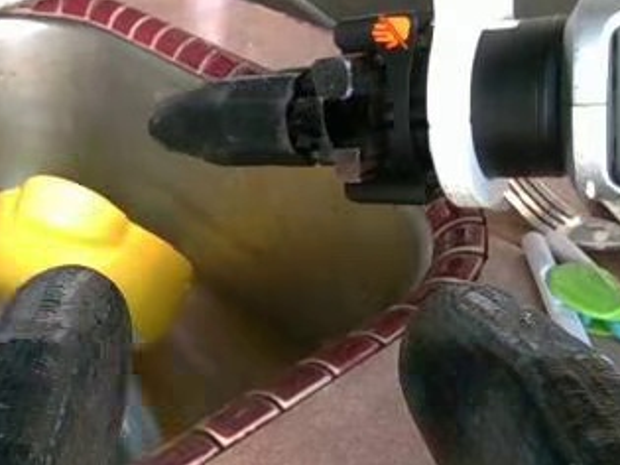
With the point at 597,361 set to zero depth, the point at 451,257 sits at 188 mm.
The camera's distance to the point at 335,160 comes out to 252 mm.
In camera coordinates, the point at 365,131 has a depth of 247 mm.
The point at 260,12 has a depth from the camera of 456 mm.
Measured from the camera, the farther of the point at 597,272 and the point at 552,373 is the point at 597,272.
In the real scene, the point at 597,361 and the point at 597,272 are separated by 180 mm, point to point.
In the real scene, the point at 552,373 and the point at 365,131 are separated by 175 mm, point to point.
